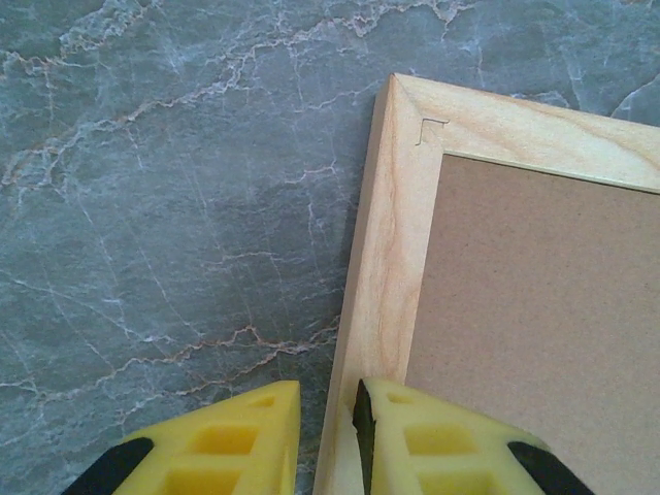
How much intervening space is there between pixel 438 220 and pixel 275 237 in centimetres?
4.3

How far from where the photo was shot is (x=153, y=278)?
0.333 feet

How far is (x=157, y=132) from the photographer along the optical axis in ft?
0.327

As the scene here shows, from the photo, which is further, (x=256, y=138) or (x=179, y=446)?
(x=256, y=138)

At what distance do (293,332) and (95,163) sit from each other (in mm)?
65

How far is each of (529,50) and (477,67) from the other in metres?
0.016

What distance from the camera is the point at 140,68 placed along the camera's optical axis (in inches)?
3.87

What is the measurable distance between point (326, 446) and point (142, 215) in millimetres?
75

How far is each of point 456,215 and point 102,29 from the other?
99 mm

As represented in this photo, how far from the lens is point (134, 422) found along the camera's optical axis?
10.3cm

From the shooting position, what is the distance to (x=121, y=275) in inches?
3.95

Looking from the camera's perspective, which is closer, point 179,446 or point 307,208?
point 179,446

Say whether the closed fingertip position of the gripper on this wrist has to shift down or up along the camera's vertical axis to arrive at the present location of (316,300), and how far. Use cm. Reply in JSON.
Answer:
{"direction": "up", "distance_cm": 2.1}

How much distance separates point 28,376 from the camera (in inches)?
3.90

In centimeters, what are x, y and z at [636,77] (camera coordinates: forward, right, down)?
(11.4, 8.8, -4.8)

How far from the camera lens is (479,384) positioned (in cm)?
10.9

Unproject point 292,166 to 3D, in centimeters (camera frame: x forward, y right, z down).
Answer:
(10.4, -0.8, -2.1)

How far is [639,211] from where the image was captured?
0.113 meters

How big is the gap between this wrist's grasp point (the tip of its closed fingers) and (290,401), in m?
0.016

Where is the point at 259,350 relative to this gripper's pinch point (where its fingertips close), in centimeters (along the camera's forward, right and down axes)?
(1.2, -1.8, -0.8)

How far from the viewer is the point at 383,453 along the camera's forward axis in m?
0.061

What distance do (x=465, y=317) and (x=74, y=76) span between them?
0.115m

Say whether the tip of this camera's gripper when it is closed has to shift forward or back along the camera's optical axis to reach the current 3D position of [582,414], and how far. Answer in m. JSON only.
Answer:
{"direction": "forward", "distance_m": 0.021}

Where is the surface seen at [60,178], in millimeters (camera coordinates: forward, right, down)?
(97, -64, -17)
